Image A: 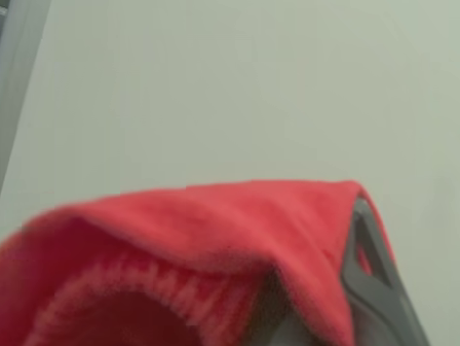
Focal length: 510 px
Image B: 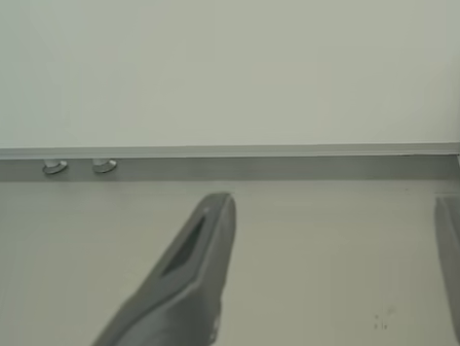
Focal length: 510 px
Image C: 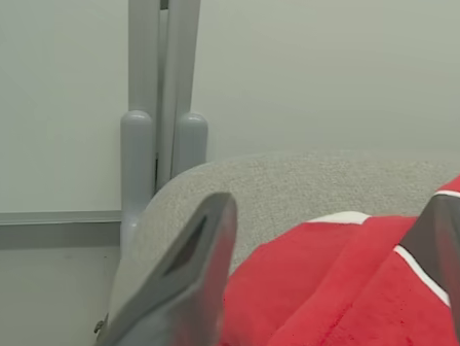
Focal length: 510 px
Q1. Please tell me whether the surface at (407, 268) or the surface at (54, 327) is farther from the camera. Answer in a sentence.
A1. Measured from the camera, the farther of the surface at (407, 268) and the surface at (54, 327) is the surface at (54, 327).

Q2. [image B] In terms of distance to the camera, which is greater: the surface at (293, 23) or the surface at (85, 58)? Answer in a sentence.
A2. Of the pair the surface at (293, 23) and the surface at (85, 58), the one farther out is the surface at (85, 58).

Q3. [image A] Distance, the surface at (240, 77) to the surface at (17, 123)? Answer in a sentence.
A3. A straight line from the surface at (240, 77) to the surface at (17, 123) would be 25.2 cm long.

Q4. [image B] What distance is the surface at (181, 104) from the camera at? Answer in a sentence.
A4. The surface at (181, 104) appears at a camera distance of 71.9 cm.

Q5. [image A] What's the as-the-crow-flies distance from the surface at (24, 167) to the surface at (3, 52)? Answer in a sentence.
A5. The actual distance between the surface at (24, 167) and the surface at (3, 52) is close to 12.0 cm.

